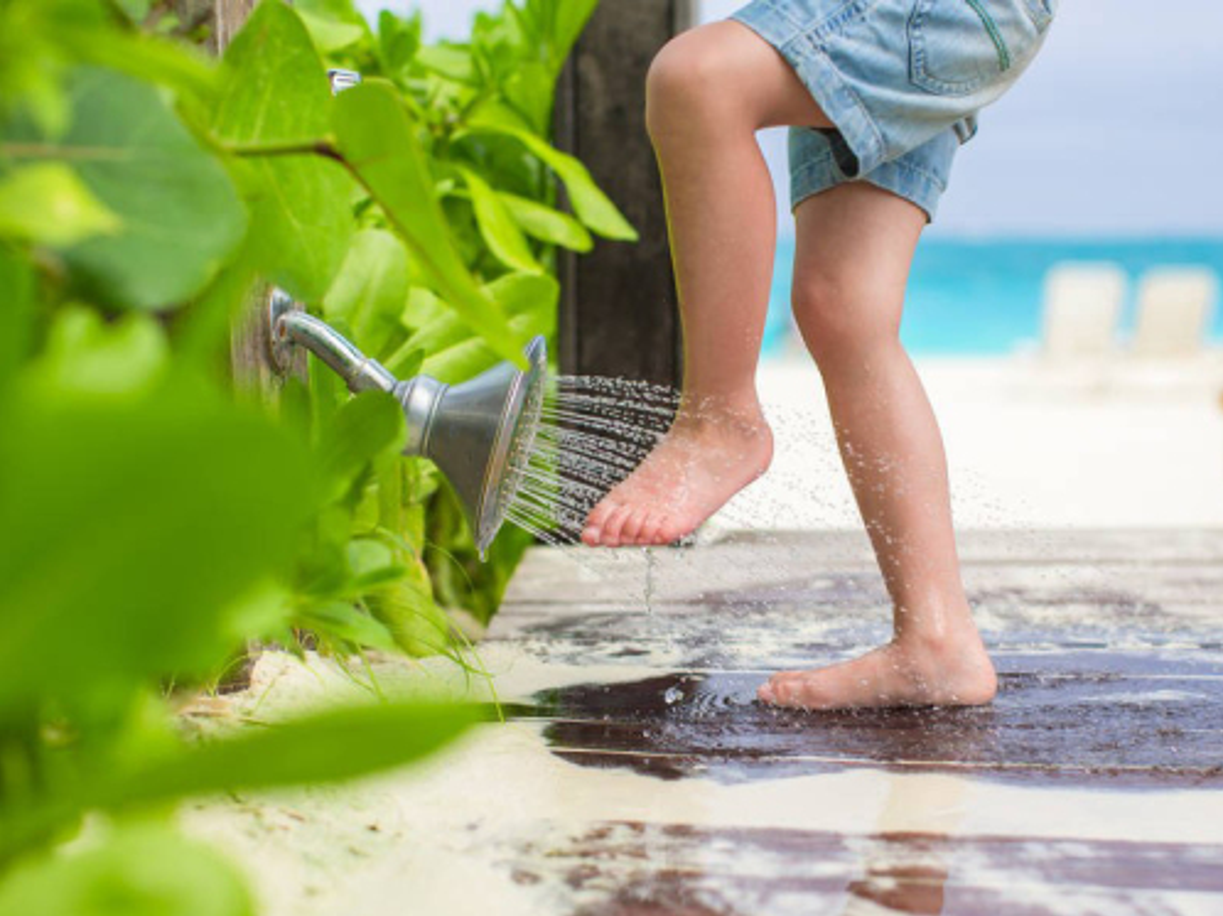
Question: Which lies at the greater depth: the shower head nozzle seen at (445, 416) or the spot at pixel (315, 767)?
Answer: the shower head nozzle seen at (445, 416)

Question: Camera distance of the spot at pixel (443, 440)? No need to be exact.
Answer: 1.5 m

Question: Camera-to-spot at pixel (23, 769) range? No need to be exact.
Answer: 1.1 m

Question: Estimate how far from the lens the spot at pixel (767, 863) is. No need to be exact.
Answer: 1.3 m

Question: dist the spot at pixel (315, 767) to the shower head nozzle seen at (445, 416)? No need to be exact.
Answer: 0.6 m

